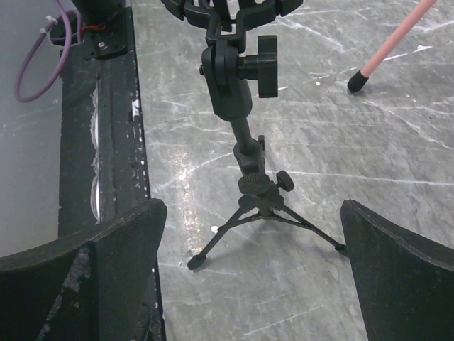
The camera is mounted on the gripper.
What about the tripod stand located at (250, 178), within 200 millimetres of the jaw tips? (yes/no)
yes
